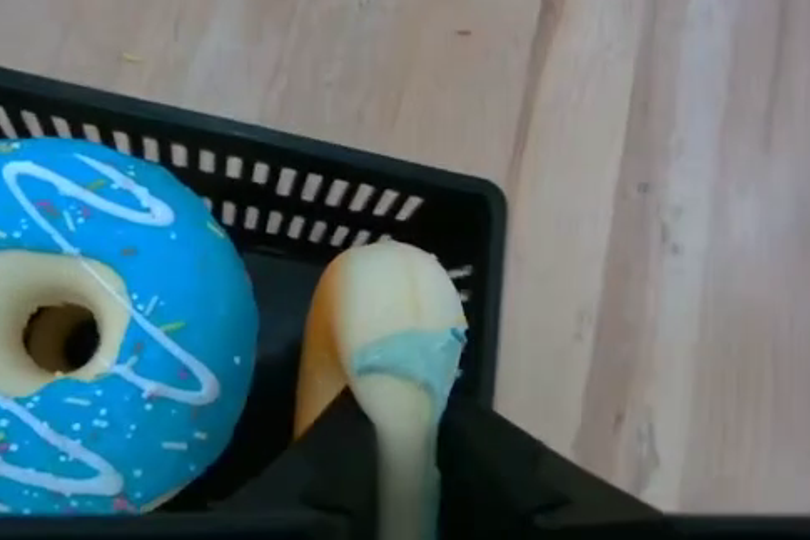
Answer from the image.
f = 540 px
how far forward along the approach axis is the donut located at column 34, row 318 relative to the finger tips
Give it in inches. 0.4 inches
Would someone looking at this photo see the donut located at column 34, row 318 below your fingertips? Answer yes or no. No
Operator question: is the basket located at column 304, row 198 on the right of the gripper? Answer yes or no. No
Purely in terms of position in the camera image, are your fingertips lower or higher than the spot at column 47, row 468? Higher
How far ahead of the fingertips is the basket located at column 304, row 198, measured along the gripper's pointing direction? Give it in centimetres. 6.2 centimetres
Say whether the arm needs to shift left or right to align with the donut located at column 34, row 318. Left
